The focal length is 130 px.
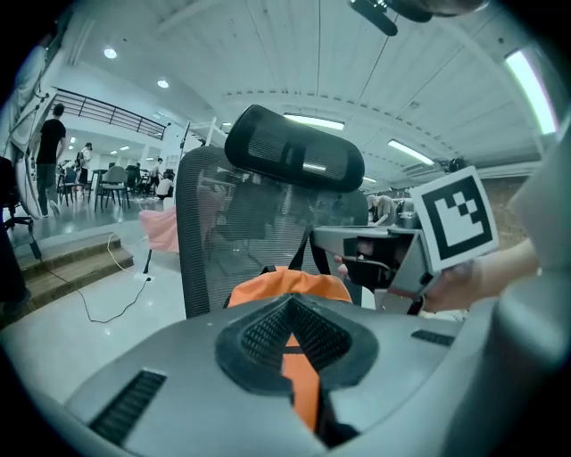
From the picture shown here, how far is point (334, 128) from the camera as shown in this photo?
272.8cm

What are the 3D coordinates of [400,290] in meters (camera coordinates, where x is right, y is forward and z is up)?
(0.093, 0.086, -0.052)

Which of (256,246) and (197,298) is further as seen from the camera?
(256,246)

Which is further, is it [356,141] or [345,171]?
[356,141]

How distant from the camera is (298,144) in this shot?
29.9 centimetres

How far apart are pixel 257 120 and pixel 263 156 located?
7.9 cm

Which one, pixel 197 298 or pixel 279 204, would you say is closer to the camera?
pixel 197 298

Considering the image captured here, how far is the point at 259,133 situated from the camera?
0.803 ft

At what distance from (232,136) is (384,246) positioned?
0.943 ft

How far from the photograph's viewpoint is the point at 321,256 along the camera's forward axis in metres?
0.20

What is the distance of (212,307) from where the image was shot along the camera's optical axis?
0.735 feet

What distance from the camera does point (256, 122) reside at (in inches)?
9.14

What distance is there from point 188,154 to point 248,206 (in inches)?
6.71

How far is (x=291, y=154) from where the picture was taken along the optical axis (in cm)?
29.9

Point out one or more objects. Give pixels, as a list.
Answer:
- bag (303, 379)

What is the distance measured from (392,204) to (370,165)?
2635 mm

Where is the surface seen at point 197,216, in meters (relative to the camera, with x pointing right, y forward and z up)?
(-0.171, 0.231, 0.021)

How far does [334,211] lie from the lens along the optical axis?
0.38 meters
